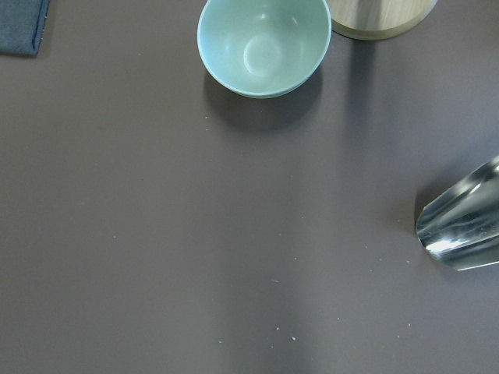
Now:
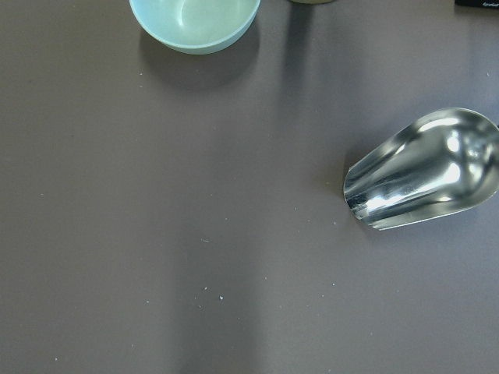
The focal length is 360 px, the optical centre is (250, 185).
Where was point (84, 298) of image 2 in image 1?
[158, 339]
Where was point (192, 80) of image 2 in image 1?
[257, 121]
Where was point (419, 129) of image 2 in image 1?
[496, 168]
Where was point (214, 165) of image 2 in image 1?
[281, 205]
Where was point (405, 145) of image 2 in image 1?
[480, 184]
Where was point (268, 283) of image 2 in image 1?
[341, 323]
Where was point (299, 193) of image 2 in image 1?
[370, 232]
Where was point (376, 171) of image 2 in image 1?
[452, 210]
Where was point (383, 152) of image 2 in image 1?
[458, 189]
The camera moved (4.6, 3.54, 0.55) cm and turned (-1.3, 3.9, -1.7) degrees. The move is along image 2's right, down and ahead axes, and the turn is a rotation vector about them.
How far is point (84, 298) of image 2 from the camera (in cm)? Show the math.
Same point in image 1: (158, 339)
Lens distortion: small
Without the rotation = (158, 339) rotated by (1.3, -3.9, 1.7) degrees = (128, 329)
Shift in x = 128 − 84 = 44 px
Pixels from centre = 128 − 250 = -122 px
Depth = (focal length × move right − pixels from centre × move ahead) ÷ shift = (360 × 4.6 − (-122) × 0.55) ÷ 44 = (1656 − (-67.1)) ÷ 44 = 1723.1 ÷ 44 = 39.2 cm
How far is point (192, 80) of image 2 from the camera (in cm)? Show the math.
Same point in image 1: (257, 121)
Lens distortion: small
Without the rotation = (257, 121) rotated by (1.3, -3.9, 1.7) degrees = (234, 112)
Shift in x = 234 − 192 = 42 px
Pixels from centre = 234 − 250 = -16 px
Depth = (focal length × move right − pixels from centre × move ahead) ÷ shift = (360 × 4.6 − (-16) × 0.55) ÷ 42 = (1656 − (-8.8)) ÷ 42 = 1664.8 ÷ 42 = 39.6 cm
